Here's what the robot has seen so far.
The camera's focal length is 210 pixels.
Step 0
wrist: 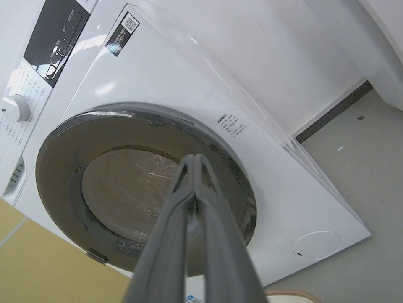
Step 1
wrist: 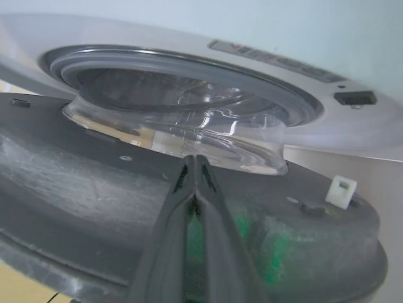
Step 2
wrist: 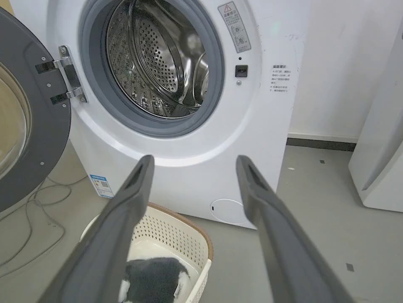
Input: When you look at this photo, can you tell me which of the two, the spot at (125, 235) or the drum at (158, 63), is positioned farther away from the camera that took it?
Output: The drum at (158, 63) is farther.
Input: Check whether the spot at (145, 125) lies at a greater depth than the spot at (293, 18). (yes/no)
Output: yes
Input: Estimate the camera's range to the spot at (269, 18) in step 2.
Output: Estimated at 312 millimetres.
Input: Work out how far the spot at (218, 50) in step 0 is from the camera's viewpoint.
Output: 780 millimetres, roughly.
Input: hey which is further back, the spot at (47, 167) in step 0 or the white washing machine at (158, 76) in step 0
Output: The farther one is the spot at (47, 167) in step 0.
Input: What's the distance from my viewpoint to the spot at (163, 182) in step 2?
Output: About 602 millimetres.
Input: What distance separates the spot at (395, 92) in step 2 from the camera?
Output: Roughly 540 millimetres from the viewpoint.
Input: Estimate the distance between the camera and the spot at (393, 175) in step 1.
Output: Approximately 485 millimetres.
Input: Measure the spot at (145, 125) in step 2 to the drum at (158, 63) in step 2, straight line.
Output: It's about 370 millimetres.
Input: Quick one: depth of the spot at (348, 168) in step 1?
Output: 548 millimetres or so.
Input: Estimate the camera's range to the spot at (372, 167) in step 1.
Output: It's roughly 514 millimetres from the lens.
